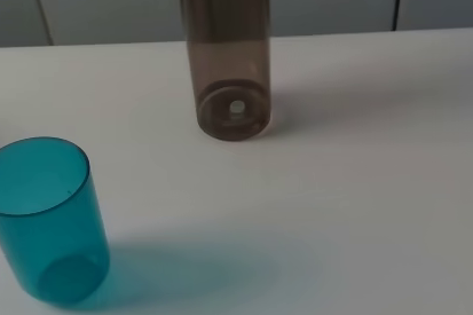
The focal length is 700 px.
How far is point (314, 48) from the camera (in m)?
0.611
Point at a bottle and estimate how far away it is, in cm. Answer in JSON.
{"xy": [226, 55], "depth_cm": 49.5}
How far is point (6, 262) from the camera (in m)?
0.480
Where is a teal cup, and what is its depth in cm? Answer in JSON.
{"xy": [44, 220], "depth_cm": 39.2}
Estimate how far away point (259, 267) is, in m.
0.458
